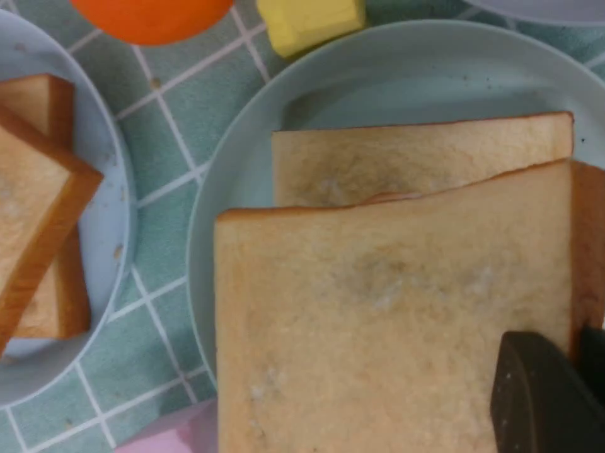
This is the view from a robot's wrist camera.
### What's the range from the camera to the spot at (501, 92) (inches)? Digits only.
8.6

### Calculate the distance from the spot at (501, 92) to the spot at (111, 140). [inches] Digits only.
6.7

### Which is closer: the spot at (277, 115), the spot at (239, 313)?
spot at (239, 313)

